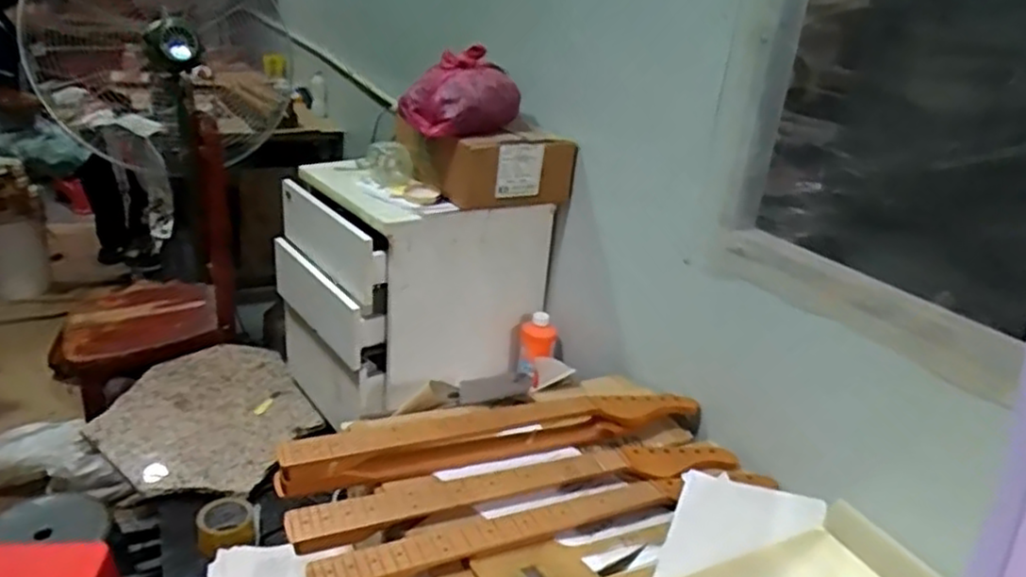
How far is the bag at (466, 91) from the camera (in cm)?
131.4
